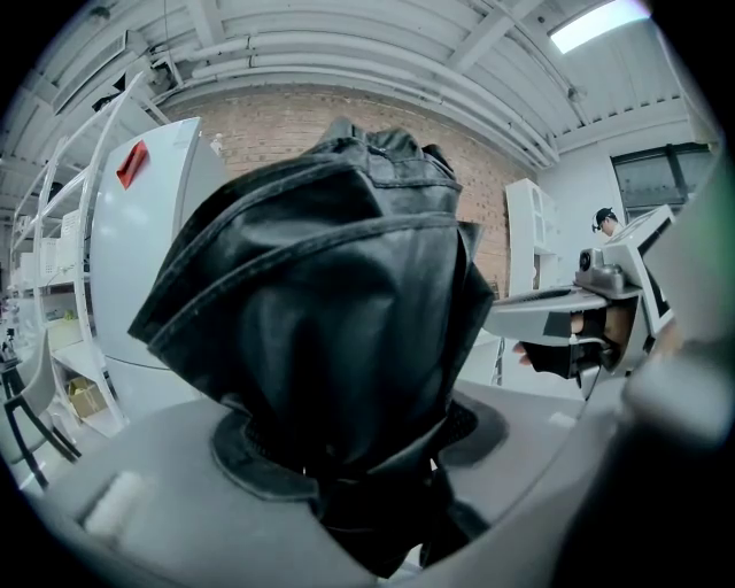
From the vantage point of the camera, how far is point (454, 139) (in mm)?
1249

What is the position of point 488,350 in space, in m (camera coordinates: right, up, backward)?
(0.685, -0.333, -0.828)

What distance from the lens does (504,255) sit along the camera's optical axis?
1.51 meters

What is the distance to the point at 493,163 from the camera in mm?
1415

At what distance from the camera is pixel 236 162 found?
2.693ft

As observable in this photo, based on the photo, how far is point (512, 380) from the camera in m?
1.24

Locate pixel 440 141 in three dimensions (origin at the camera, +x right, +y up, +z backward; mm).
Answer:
(669, 1358, -1208)

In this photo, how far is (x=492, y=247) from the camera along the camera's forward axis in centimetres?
144.6

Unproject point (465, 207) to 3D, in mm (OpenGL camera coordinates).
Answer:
(874, 745, -1320)

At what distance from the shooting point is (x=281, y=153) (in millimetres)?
900

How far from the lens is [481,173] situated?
136.2cm

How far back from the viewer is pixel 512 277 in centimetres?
144.5
